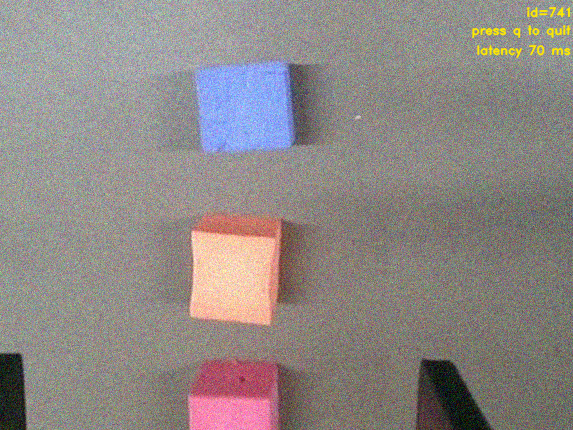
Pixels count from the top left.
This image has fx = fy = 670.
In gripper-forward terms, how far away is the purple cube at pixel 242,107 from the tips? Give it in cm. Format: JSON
{"result_cm": 29.9}

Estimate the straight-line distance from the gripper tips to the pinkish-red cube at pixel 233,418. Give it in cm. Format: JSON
{"result_cm": 34.7}

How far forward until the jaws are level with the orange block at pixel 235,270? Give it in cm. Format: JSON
{"result_cm": 30.7}

